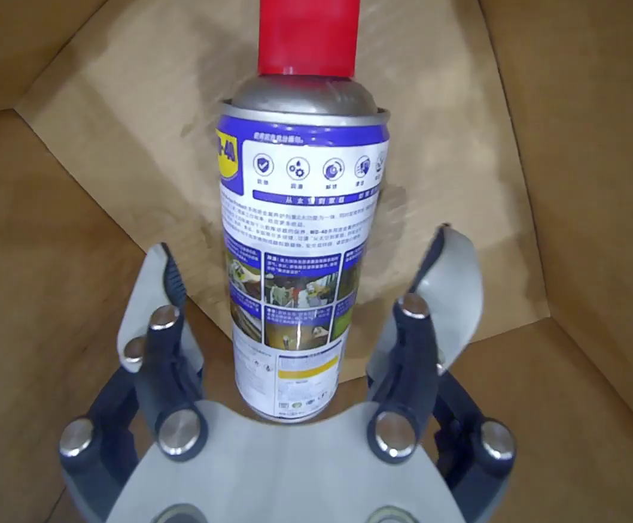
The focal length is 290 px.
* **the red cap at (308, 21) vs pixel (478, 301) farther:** pixel (478, 301)
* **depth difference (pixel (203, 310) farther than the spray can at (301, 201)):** 5.4 inches
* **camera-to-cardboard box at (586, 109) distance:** 3.4 inches
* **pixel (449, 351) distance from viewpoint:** 3.4 inches
